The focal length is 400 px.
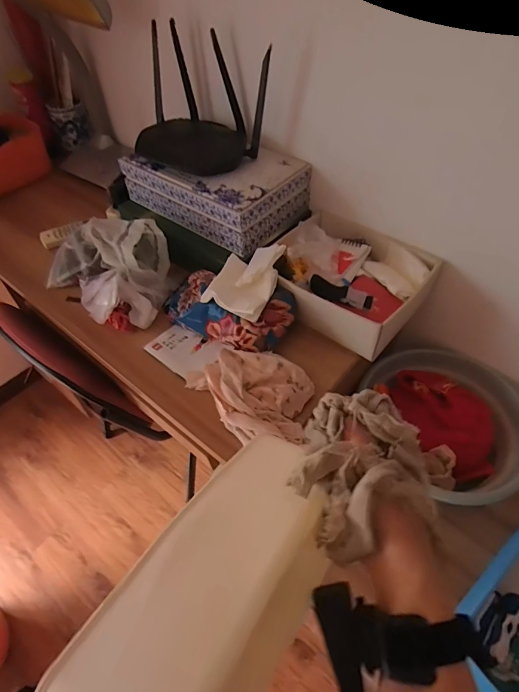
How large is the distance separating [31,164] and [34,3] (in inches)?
14.74

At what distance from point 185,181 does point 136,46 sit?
547 millimetres

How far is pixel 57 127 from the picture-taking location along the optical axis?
3.638 feet

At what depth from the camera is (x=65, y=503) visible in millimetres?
1325

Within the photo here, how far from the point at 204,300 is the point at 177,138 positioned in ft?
1.333

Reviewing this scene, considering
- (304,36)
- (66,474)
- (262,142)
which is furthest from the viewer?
(66,474)

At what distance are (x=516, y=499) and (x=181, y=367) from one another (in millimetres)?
859

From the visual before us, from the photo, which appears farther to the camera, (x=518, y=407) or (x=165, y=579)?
(x=518, y=407)

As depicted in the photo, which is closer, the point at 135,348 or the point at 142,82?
the point at 135,348

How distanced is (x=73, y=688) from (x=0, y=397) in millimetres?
1604

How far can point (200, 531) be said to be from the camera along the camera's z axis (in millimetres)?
292

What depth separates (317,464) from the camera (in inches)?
11.67

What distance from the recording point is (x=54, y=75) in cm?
103.6

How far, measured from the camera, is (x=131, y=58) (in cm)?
102.7

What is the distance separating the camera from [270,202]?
0.731m

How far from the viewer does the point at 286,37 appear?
673 millimetres

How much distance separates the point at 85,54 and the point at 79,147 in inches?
9.09

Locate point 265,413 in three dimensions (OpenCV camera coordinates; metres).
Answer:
(0.009, 0.100, 0.593)

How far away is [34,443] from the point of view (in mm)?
1441

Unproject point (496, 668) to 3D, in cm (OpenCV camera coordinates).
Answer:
(33.2, 45.2, 56.0)

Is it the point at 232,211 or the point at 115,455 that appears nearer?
the point at 232,211

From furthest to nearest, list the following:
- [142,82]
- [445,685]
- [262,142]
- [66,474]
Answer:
[66,474] → [142,82] → [262,142] → [445,685]

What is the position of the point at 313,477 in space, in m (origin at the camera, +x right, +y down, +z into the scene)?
(0.040, 0.097, 0.297)
